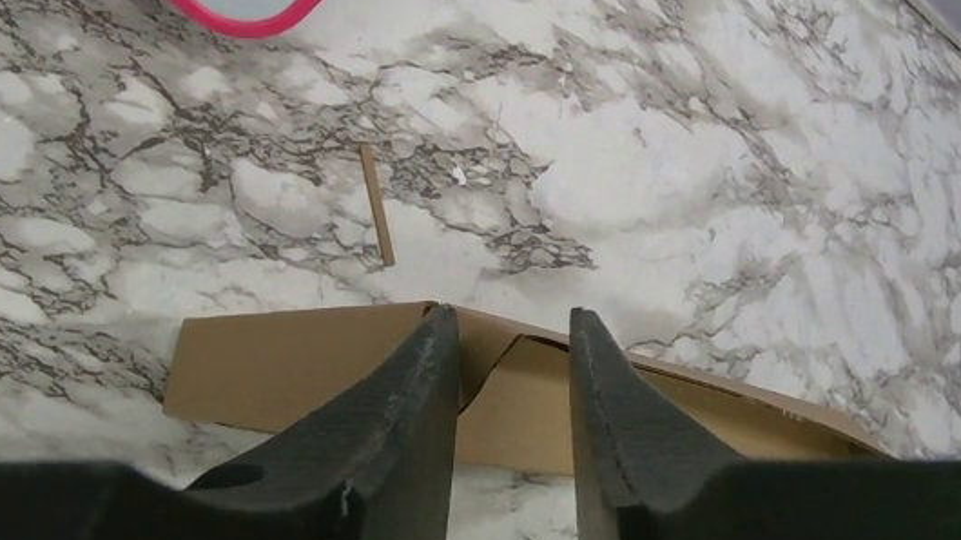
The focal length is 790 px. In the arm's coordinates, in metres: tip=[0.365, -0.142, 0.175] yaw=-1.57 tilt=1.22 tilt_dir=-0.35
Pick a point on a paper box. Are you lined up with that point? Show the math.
Paper box: pixel (263, 366)
Going straight down, the gripper lands at: (350, 342)
Gap right in the picture ≈ -0.007 m
Gap up in the picture ≈ -0.005 m
Picture right, in the arm's axes = (cos(yaw), sin(yaw)) = (cos(-1.57), sin(-1.57)) = (0.001, -1.000)
Picture up, in the arm's axes = (-sin(yaw), cos(yaw)) = (1.000, 0.001)
Move = gap right * picture right + gap up * picture up = -0.007 * (0.001, -1.000) + (-0.005) * (1.000, 0.001) = (-0.005, 0.007) m
New position = tip + move = (0.365, -0.142) + (-0.005, 0.007) = (0.360, -0.135) m
Distance to move = sqrt((-0.005)^2 + 0.007^2) = 0.009 m
Lined up (within 0.02 m)? 0.009 < 0.02, so yes
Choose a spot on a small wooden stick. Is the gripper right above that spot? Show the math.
Small wooden stick: pixel (365, 149)
Going straight down, the gripper lands at: (350, 342)
Gap right in the picture ≈ 0.055 m
Gap up in the picture ≈ 0.084 m
Picture right, in the arm's axes = (cos(yaw), sin(yaw)) = (cos(-1.57), sin(-1.57)) = (0.001, -1.000)
Picture up, in the arm's axes = (-sin(yaw), cos(yaw)) = (1.000, 0.001)
Move = gap right * picture right + gap up * picture up = 0.055 * (0.001, -1.000) + 0.084 * (1.000, 0.001) = (0.084, -0.055) m
New position = tip + move = (0.365, -0.142) + (0.084, -0.055) = (0.449, -0.197) m
Distance to move = sqrt(0.084^2 + (-0.055)^2) = 0.100 m
Lined up (within 0.02 m)? 0.100 >= 0.02, so no
